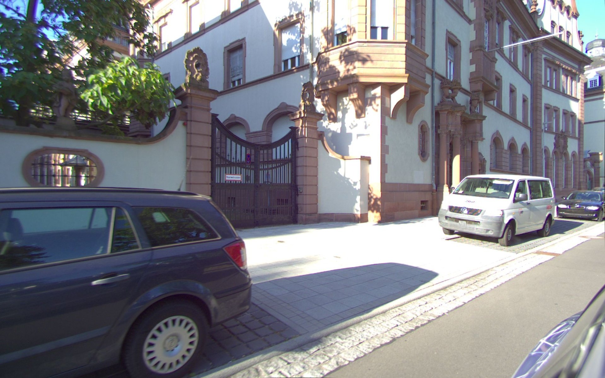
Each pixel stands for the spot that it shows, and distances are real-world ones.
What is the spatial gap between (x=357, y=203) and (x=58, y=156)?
30.3 feet

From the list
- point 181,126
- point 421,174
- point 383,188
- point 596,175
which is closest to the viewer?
point 181,126

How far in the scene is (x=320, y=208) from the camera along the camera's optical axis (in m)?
12.1

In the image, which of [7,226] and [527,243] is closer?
[7,226]

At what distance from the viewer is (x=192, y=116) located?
8.76 metres

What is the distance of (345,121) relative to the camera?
12998mm

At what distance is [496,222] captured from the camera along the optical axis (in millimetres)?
8297

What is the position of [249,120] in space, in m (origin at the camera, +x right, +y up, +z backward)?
(-2.62, 3.36, -16.83)

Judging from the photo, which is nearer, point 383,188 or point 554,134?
point 383,188

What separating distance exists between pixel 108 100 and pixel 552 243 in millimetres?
11950

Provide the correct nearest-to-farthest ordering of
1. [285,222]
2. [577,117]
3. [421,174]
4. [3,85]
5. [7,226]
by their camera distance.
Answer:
[7,226]
[3,85]
[285,222]
[421,174]
[577,117]

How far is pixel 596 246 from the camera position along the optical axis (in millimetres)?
8600

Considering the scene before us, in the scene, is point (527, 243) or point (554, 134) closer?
point (527, 243)

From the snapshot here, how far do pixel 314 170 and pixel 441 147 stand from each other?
7.46 m

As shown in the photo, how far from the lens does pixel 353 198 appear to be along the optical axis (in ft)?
39.8

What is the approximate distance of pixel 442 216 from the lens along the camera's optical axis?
9.38 metres

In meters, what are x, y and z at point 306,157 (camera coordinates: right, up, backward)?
(0.28, 0.98, -11.49)

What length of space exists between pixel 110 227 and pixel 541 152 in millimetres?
35420

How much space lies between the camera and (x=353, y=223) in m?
12.0

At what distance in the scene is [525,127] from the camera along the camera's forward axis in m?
27.1

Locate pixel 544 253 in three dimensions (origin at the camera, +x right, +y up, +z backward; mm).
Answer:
(6120, -1632, -7800)

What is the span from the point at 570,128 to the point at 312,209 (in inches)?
1388

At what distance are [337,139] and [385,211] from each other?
138 inches
